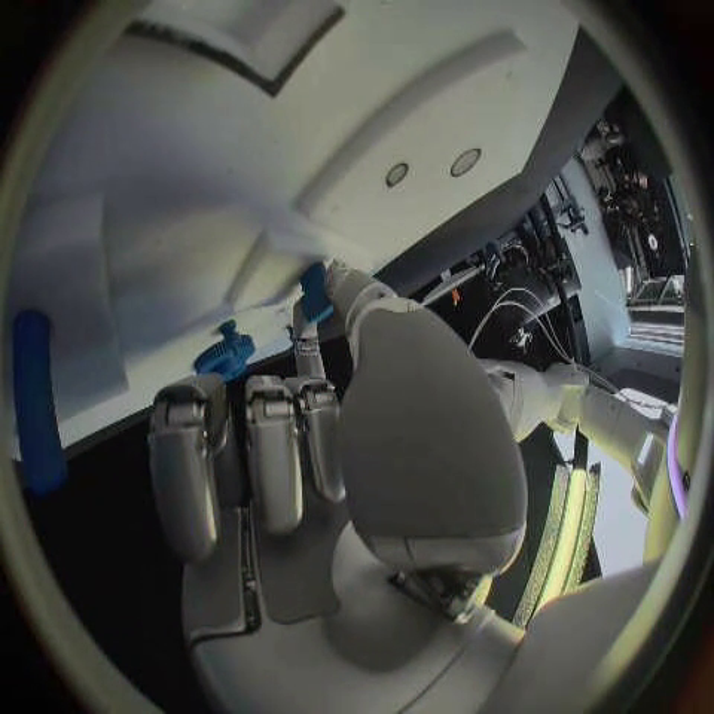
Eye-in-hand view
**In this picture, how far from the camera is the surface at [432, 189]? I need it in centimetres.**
around 10.5 centimetres

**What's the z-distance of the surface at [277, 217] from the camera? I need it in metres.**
around 0.075 metres

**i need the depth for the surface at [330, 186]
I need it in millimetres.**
around 71 millimetres

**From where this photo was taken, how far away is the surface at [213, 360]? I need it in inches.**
around 5.8 inches

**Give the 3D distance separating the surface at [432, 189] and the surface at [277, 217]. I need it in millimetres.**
around 96 millimetres

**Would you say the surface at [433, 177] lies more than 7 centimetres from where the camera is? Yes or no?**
yes

